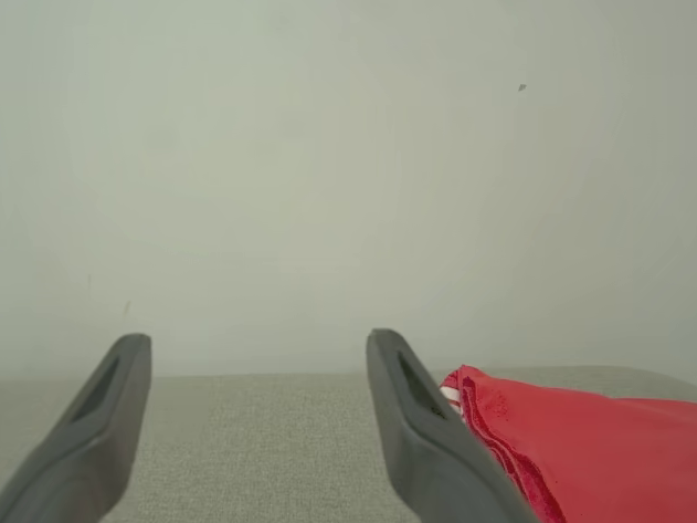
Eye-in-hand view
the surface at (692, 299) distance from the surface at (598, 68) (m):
0.257
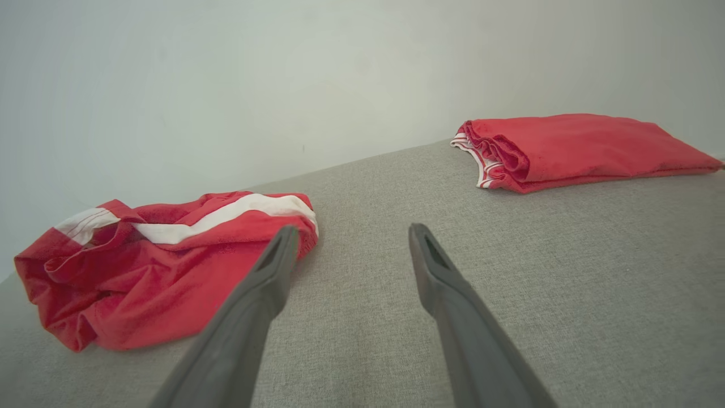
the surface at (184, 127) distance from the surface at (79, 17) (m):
0.253
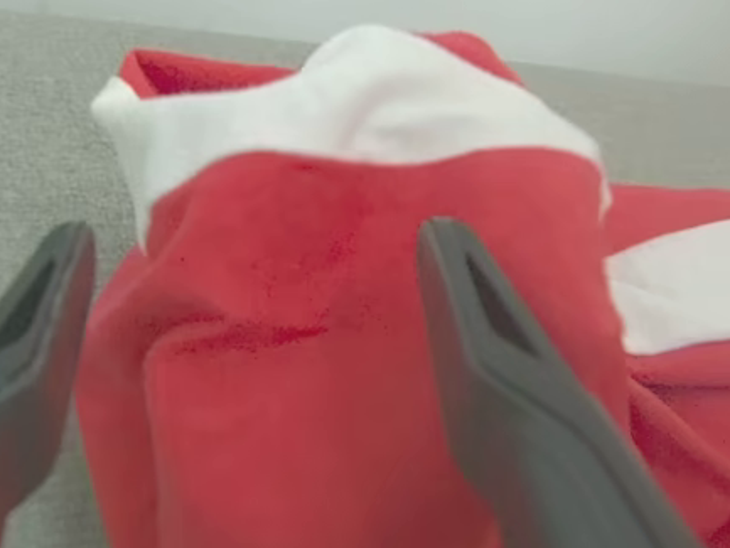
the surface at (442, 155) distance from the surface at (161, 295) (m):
0.045
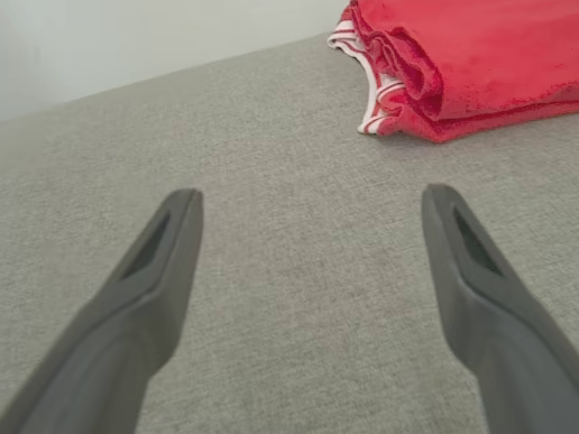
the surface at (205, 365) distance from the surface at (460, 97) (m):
0.158
